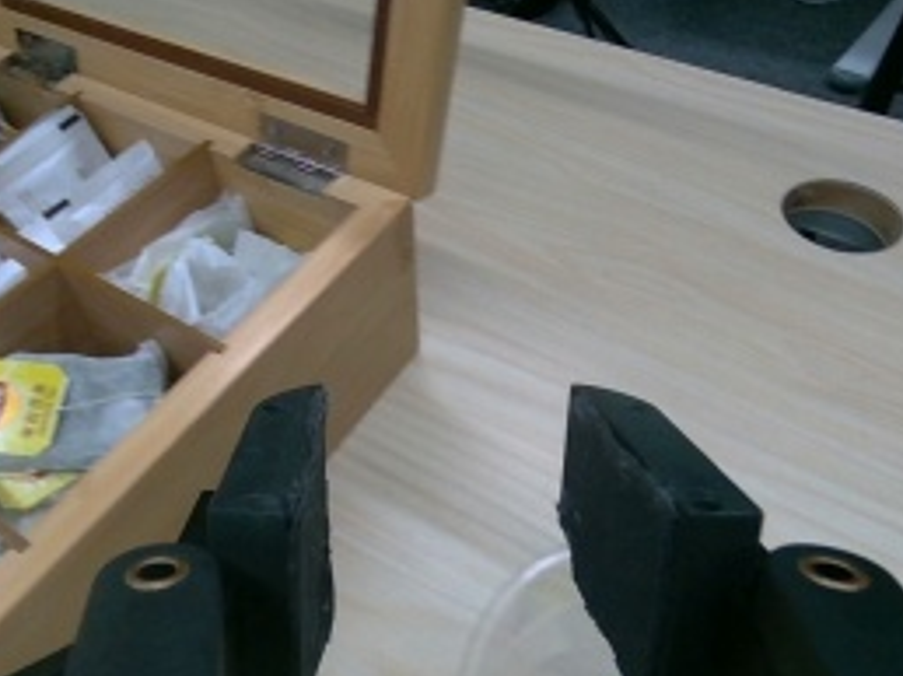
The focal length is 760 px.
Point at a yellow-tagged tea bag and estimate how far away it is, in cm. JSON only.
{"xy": [8, 394], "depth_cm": 21.7}
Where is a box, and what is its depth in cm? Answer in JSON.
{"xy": [323, 152], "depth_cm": 25.4}
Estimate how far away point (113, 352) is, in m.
0.249
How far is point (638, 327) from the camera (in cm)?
30.0
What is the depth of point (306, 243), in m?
0.267
